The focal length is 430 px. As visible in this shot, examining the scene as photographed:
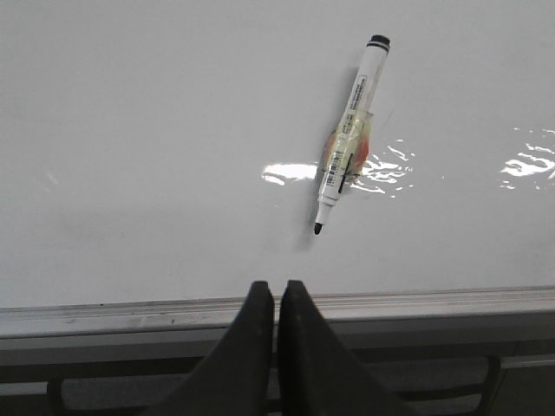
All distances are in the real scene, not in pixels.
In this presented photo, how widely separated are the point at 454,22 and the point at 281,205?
18.3cm

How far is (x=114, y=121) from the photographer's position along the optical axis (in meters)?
0.291

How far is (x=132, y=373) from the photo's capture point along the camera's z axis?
370mm

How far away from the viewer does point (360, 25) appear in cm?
30.6

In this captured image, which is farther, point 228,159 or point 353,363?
point 228,159

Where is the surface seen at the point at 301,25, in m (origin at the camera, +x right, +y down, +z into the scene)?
(0.016, -0.116, 0.303)

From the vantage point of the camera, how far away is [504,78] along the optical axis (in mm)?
317

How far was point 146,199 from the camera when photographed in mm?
293

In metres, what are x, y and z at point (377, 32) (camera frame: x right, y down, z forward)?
(0.071, -0.113, 0.308)

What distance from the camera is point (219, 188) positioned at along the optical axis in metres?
0.298

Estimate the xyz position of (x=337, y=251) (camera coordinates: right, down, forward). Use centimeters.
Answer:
(4.3, 4.4, 30.5)

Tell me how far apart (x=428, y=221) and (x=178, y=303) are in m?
0.187

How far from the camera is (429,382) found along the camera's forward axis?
0.401m

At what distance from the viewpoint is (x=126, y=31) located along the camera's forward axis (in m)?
0.292

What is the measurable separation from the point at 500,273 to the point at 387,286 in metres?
0.086

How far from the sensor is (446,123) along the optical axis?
0.313 m

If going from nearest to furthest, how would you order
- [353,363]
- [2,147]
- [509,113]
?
[353,363] < [2,147] < [509,113]

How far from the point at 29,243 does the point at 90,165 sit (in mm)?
64

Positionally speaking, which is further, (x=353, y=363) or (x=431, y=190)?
(x=431, y=190)

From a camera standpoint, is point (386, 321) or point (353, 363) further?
point (386, 321)

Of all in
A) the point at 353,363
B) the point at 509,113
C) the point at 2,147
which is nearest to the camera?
the point at 353,363

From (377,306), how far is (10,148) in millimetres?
272

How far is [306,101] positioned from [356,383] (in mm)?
252
